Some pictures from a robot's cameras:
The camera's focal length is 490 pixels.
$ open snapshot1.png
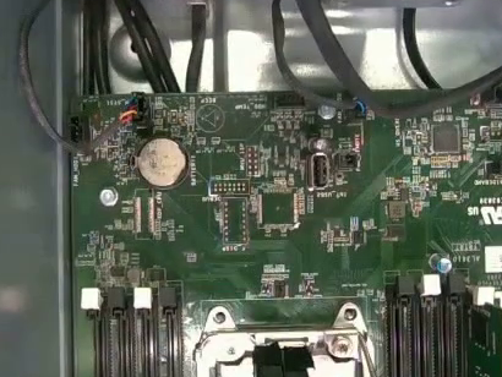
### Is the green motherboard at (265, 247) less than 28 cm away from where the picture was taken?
Yes

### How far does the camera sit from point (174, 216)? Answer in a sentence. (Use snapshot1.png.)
From where the picture was taken, point (174, 216) is about 21.1 cm away.

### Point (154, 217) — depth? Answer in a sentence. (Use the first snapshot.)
Point (154, 217) is at a depth of 21.1 cm.

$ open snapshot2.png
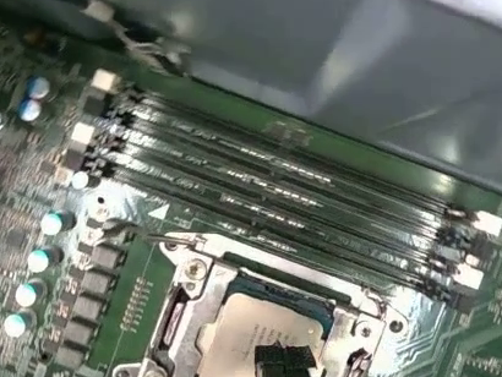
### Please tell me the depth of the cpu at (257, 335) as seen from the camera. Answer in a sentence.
The distance between the lens and the cpu at (257, 335) is 18.6 cm.

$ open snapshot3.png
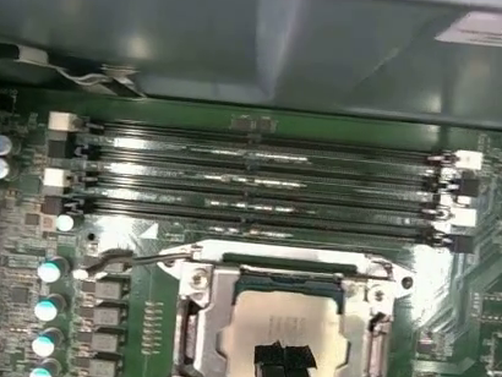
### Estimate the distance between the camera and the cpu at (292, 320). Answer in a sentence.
The distance between the camera and the cpu at (292, 320) comes out to 18.7 cm.

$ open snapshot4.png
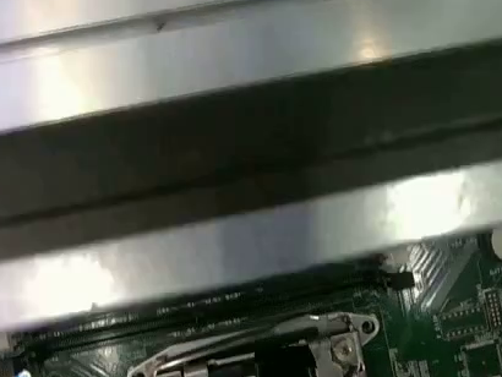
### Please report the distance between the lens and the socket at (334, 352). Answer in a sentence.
The distance between the camera and the socket at (334, 352) comes out to 19.4 cm.

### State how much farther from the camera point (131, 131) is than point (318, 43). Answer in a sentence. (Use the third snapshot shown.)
Relative to point (318, 43), point (131, 131) is further back by 8.9 cm.

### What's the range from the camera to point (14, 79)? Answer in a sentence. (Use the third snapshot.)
The range from the camera to point (14, 79) is 18.3 cm.

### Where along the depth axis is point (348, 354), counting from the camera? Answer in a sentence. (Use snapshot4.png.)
The depth of point (348, 354) is 19.5 cm.

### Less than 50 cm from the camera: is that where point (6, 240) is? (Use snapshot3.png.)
Yes

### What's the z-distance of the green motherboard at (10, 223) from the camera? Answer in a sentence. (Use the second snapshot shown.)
Looking through the camera, the green motherboard at (10, 223) is about 19.4 cm away.

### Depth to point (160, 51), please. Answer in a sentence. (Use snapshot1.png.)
Measured from the camera, point (160, 51) is 22.1 cm away.

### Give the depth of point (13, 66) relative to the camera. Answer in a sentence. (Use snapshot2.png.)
The camera is separated from point (13, 66) by 19.2 cm.

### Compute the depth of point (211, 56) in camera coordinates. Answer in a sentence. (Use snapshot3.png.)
Point (211, 56) appears at a camera distance of 13.2 cm.

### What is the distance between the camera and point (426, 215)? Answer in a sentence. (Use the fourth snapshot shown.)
The depth at point (426, 215) is 4.9 cm.

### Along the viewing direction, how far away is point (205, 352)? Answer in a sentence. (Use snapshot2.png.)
Seen from the camera, point (205, 352) lies at a depth of 18.9 cm.

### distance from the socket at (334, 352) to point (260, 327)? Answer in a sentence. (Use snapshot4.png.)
Measured in 3D, the distance from the socket at (334, 352) to point (260, 327) is 3.1 cm.

